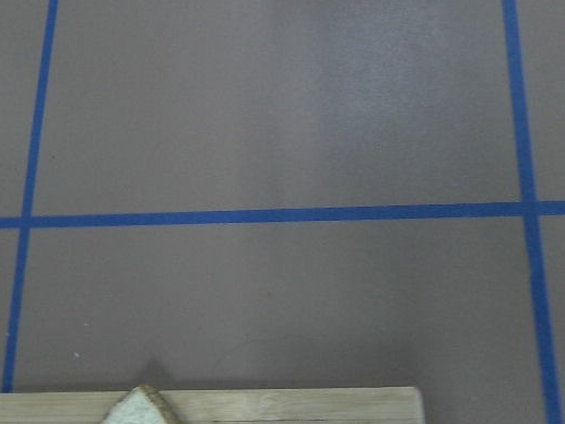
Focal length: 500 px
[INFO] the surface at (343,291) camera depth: 37.1 centimetres
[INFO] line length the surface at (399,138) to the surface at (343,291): 12.4 centimetres
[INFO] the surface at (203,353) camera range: 38.1 centimetres
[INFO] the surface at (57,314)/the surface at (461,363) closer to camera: the surface at (461,363)
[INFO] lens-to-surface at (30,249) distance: 42.7 centimetres
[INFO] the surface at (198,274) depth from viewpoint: 39.5 centimetres
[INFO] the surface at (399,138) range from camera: 38.7 centimetres
